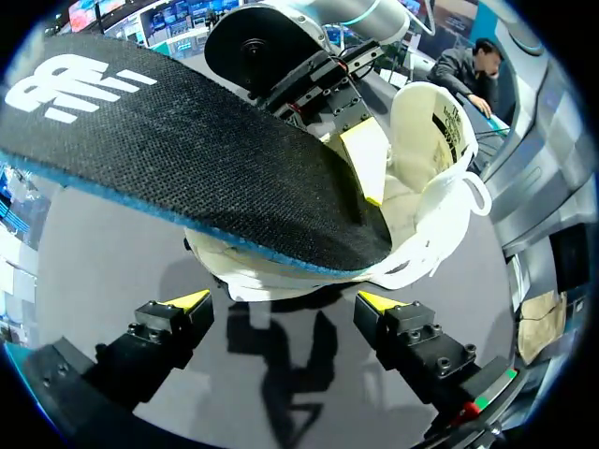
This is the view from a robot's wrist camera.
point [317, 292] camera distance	17.7 centimetres
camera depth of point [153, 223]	20.0 centimetres
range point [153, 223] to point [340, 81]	24.3 centimetres
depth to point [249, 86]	12.3 centimetres
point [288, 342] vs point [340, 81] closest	point [340, 81]
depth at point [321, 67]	9.5 centimetres
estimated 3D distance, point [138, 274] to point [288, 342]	18.3 centimetres
